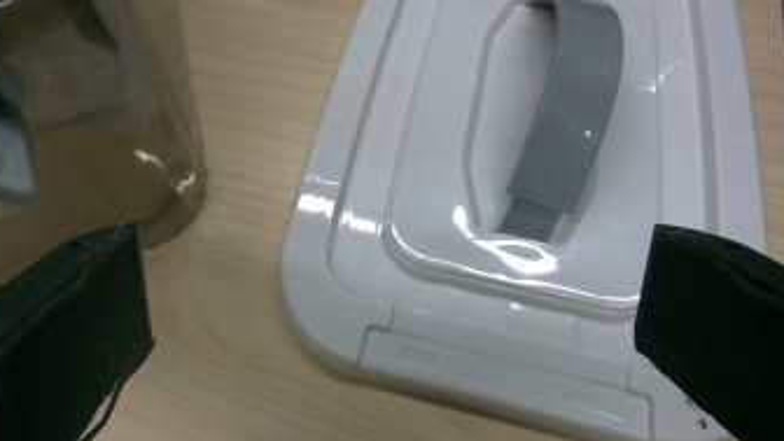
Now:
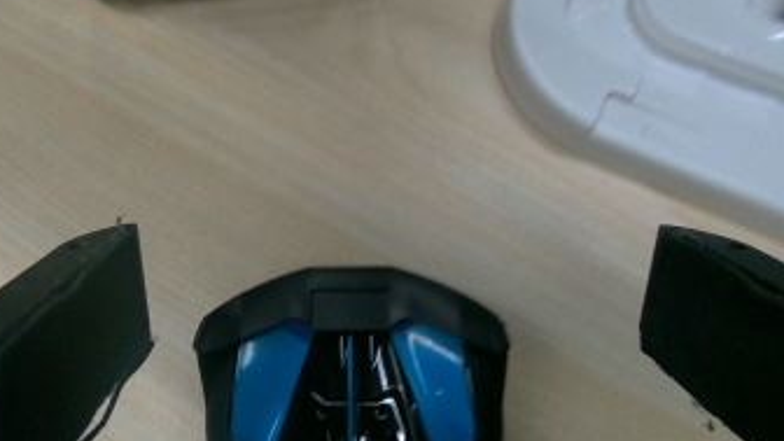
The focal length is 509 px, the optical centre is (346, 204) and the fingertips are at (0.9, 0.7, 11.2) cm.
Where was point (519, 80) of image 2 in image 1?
[295, 326]
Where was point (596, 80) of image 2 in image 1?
[354, 318]
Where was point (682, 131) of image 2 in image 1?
[436, 350]
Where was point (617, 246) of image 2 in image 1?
out of view
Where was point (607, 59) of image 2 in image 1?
[363, 298]
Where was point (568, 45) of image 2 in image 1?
[331, 287]
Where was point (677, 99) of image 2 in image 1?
[429, 319]
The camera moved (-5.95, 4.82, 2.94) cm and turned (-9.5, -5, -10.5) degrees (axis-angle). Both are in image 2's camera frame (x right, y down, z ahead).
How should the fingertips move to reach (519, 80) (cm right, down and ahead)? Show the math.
Same point in image 1: (295, 326)
Lens distortion: small
Without the rotation = (295, 326) rotated by (9.5, 5, 10.5) degrees = (327, 232)
Parallax in x = 327 - 519 = -192 px
Pixels from centre = 327 - 346 = -19 px
Depth = (focal length * move right - pixels from centre * move ahead) / parallax = (509 * (-5.95) - (-19) * 2.94) / (-192) = (-3028.55 - (-55.86)) / (-192) = -2972.69 / (-192) = 15.5 cm
Right of the camera = (x - centre x) * depth / focal length = (519 - 346) * 15.5 / 509 = 5.3 cm
Down from the camera = (y - centre y) * depth / focal length = (80 - 204) * 15.5 / 509 = -3.8 cm
From the fingertips = (right, down, depth) - fingertips = (5.3, -3.8, 15.5) - (0.9, 0.7, 11.2) = (4.4, -4.5, 4.3) cm
If I closed now, would that point be between the fingertips? no
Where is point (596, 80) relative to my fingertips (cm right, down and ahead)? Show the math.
Same point in image 1: (354, 318)
Lens distortion: small
Without the rotation = (354, 318) rotated by (9.5, 5, 10.5) degrees = (385, 236)
Parallax in x = 385 - 596 = -211 px
Pixels from centre = 385 - 346 = 39 px
Depth = (focal length * move right - pixels from centre * move ahead) / parallax = (509 * (-5.95) - 39 * 2.94) / (-211) = (-3028.55 - 114.66) / (-211) = -3143.21 / (-211) = 14.9 cm
Right of the camera = (x - centre x) * depth / focal length = (596 - 346) * 14.9 / 509 = 7.3 cm
Down from the camera = (y - centre y) * depth / focal length = (80 - 204) * 14.9 / 509 = -3.6 cm
From the fingertips = (right, down, depth) - fingertips = (7.3, -3.6, 14.9) - (0.9, 0.7, 11.2) = (6.4, -4.3, 3.7) cm
If I closed now, would that point be between the fingertips? no
